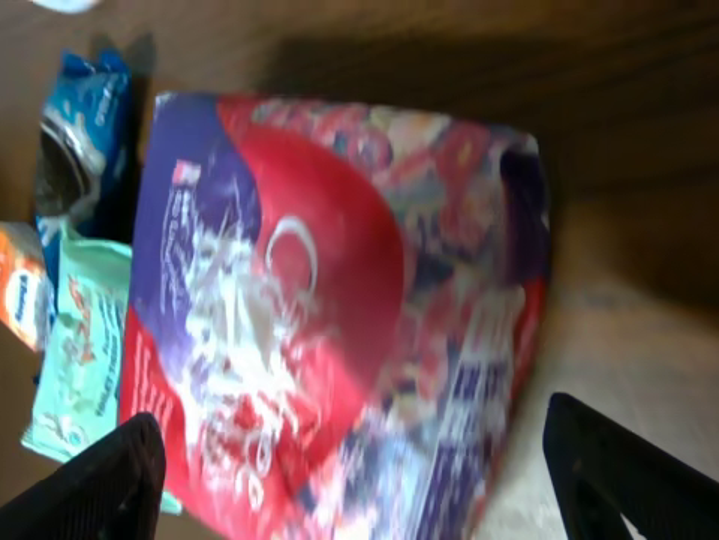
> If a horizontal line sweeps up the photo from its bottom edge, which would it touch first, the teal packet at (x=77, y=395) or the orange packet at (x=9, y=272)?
The teal packet.
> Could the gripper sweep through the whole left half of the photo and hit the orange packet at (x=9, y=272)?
Yes.
